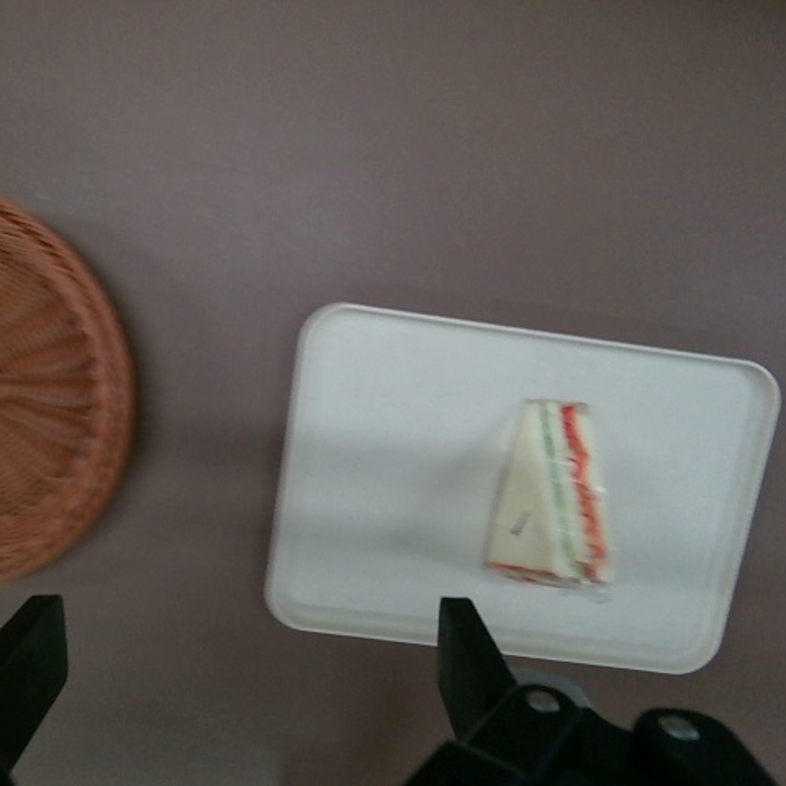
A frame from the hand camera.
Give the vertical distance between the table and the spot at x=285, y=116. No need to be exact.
Its height is 0 mm.
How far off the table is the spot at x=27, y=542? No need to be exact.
Its height is 43 mm.
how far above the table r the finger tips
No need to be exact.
The drop is 339 mm.
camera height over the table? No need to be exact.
It's 493 mm up.
